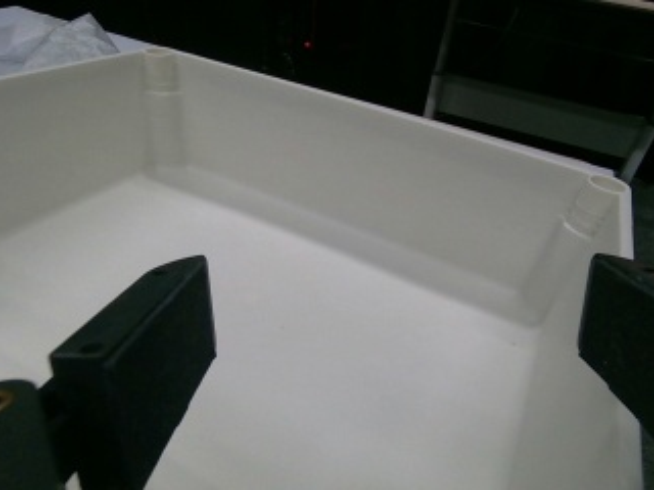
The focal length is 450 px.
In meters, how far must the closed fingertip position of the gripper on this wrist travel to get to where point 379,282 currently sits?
0.142

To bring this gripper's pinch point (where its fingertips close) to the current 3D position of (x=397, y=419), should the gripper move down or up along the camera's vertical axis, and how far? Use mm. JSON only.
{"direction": "down", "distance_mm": 66}

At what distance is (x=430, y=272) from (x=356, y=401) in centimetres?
10.1

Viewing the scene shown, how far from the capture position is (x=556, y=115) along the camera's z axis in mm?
1683

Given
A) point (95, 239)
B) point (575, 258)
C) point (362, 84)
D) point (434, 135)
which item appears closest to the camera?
point (575, 258)

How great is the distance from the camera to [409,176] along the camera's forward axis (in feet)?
0.829

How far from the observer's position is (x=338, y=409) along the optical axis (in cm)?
18.5

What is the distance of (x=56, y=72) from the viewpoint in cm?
25.0

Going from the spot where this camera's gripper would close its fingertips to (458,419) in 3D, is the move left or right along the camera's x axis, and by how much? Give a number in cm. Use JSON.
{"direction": "right", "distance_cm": 3.9}

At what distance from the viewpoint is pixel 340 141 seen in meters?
0.265

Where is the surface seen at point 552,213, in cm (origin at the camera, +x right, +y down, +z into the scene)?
(11.6, -1.6, 22.0)

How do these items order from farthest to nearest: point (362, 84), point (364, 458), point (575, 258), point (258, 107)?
1. point (362, 84)
2. point (258, 107)
3. point (575, 258)
4. point (364, 458)

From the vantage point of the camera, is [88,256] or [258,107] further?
[258,107]

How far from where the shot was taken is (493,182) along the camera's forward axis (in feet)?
0.754

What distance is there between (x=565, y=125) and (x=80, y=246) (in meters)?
1.855

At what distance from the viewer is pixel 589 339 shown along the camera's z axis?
3.57 inches

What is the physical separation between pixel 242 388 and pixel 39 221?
16.7 centimetres

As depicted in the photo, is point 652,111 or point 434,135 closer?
point 434,135

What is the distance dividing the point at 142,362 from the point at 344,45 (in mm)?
2153

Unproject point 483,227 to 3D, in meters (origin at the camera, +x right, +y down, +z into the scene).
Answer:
(0.088, -0.010, 0.243)

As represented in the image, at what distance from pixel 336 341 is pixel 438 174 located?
0.352ft

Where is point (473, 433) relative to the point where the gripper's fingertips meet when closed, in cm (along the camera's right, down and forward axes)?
(4.4, 7.2, 6.8)

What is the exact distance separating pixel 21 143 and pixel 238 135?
118 mm

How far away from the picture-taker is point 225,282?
0.792 ft

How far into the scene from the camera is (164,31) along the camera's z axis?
77.14 inches

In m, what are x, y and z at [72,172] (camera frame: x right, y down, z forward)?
(-0.152, -0.044, 0.275)

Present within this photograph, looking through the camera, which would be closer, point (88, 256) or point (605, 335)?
point (605, 335)
